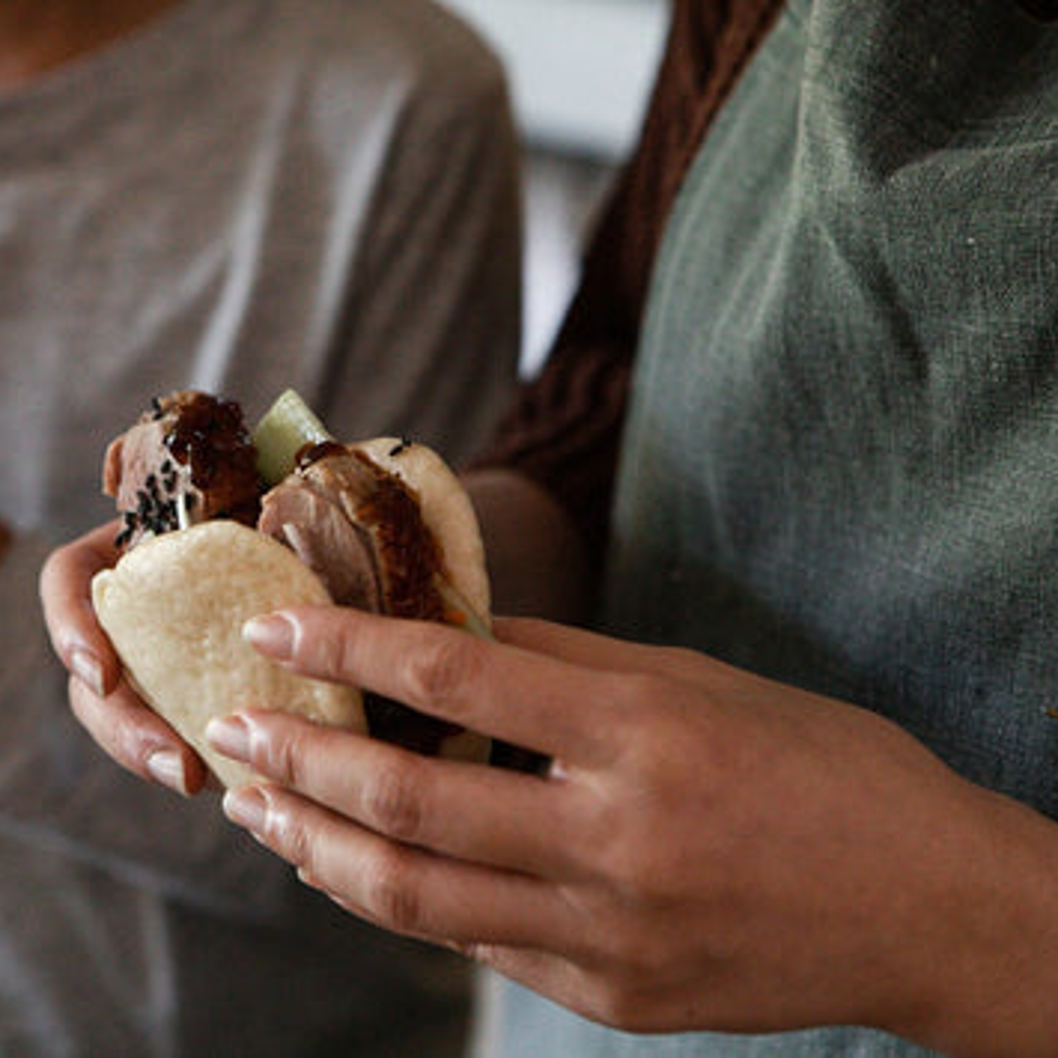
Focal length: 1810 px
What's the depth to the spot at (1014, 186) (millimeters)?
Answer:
roughly 405 mm
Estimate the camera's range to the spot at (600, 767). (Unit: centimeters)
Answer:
roughly 35.4 cm
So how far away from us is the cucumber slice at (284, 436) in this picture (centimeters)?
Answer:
roughly 42.6 cm
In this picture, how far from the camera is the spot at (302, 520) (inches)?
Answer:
roughly 15.9 in
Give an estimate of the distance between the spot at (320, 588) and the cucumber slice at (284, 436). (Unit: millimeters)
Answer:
roughly 45 mm
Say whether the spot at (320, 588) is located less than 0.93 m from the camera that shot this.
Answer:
yes
